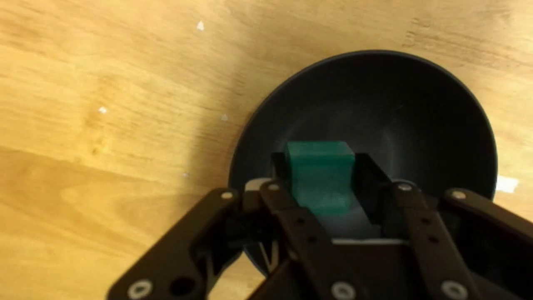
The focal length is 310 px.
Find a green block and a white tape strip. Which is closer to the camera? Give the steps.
Green block: at (321, 161), depth ≈ 15.7 cm
White tape strip: at (506, 182), depth ≈ 26.3 cm
Compare the depths: 15.7 < 26.3
Answer: green block
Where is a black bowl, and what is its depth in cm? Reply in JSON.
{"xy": [376, 99], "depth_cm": 23.0}
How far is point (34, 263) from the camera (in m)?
0.27
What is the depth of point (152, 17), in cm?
22.9
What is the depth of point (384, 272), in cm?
8.4
